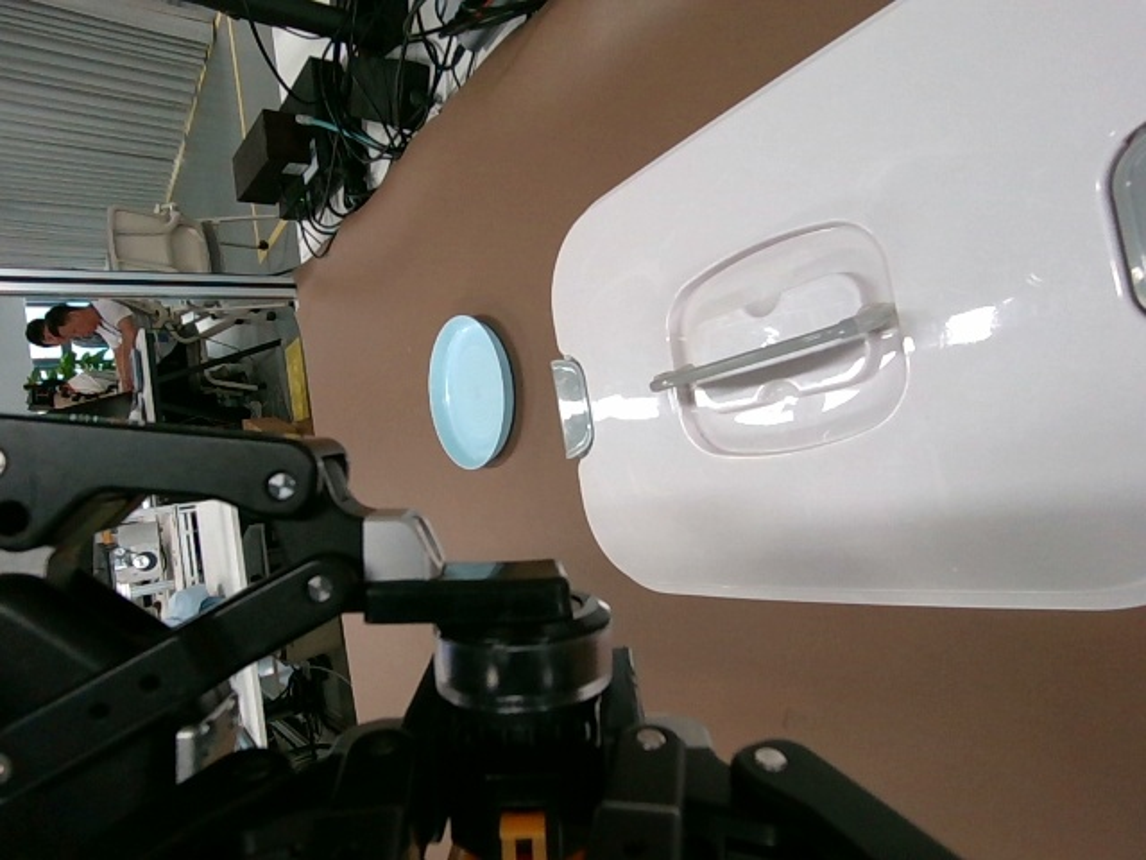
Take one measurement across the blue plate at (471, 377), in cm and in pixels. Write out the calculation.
Physical size ≈ 18.3 cm
Edge pixels: (470, 318), (470, 468)
Size in pixels = 468 - 318 = 150 px
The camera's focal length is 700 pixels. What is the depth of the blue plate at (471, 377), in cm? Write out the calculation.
Depth = focal length * physical size / size in pixels = 700 * 18.3 / 150 = 85.4 cm
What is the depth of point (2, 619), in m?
0.120
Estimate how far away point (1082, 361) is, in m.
0.230
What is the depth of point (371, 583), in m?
0.132
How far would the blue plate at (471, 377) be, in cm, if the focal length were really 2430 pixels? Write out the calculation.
Depth = focal length * physical size / size in pixels = 2430 * 18.3 / 150 = 296.5 cm
